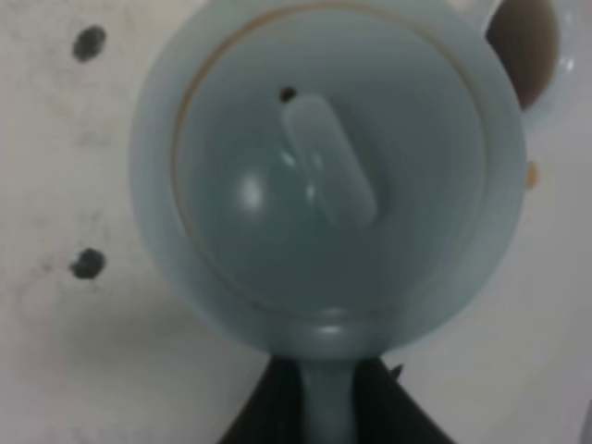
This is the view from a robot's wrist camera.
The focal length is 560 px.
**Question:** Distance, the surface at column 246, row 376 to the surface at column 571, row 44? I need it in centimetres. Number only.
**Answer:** 18.1

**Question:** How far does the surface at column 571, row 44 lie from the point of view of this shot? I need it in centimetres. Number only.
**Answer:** 21.2

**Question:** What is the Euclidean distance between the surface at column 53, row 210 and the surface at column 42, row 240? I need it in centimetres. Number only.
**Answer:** 1.0

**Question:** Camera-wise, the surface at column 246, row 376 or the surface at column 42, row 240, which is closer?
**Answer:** surface at column 42, row 240

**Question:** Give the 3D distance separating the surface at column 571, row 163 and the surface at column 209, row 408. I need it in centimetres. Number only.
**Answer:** 22.4

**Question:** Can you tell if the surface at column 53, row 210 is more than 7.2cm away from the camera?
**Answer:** Yes.

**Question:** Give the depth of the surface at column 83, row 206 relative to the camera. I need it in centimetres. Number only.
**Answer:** 18.1

